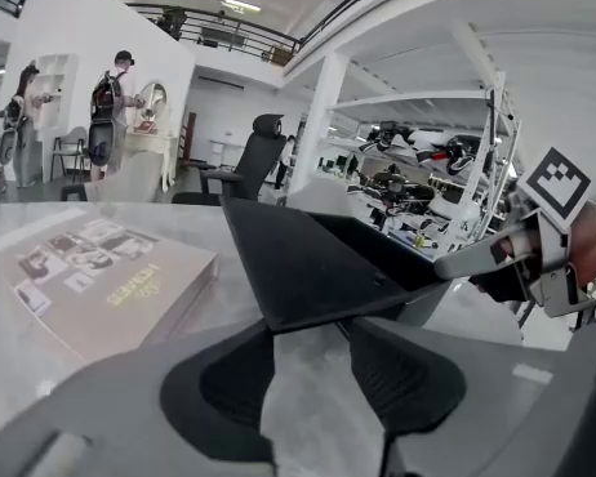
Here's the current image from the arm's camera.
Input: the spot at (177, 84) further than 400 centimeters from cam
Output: No
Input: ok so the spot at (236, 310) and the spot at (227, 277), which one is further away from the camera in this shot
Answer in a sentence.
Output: I think the spot at (227, 277).
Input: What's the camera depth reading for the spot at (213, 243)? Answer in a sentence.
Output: I'd say 34.0 centimeters.
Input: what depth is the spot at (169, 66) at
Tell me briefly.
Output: Depth: 202.8 centimeters.
